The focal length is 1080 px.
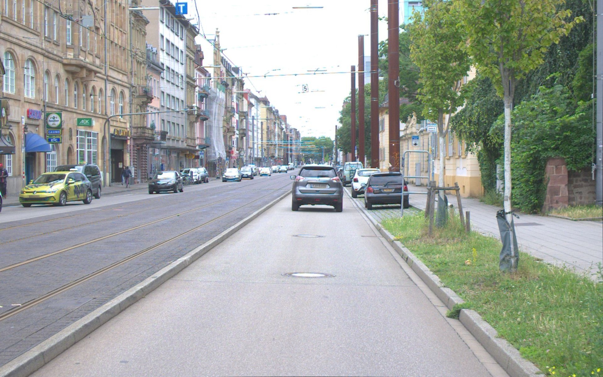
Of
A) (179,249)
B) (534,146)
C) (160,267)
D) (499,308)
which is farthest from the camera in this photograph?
(534,146)

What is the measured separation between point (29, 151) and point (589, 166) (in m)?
38.0

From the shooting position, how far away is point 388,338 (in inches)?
399

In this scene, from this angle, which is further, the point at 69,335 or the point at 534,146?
the point at 534,146

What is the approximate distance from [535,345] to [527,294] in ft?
11.4

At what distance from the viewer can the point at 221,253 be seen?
19.2m

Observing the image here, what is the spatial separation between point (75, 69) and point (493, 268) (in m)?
58.2

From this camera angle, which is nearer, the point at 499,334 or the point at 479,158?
the point at 499,334

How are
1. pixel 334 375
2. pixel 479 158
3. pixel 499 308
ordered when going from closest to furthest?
pixel 334 375, pixel 499 308, pixel 479 158

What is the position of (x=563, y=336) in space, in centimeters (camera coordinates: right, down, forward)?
(234, 134, 955)

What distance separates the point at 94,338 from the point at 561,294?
5045mm

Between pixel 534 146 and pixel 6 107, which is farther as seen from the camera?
pixel 6 107

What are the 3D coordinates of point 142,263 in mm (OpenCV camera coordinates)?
(-2336, 1168, 16001)

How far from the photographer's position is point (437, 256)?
18567 millimetres

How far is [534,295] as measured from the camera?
12.3 m

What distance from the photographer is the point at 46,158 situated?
64160 millimetres

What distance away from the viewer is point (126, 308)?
1110 centimetres

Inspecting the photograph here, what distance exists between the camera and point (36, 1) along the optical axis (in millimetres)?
62013

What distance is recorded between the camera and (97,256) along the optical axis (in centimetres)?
1724

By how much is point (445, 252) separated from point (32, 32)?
4627 centimetres

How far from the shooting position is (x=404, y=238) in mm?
22963

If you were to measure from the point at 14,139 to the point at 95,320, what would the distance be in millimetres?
46459

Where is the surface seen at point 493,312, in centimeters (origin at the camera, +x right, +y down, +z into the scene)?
(197, 129, 1095)
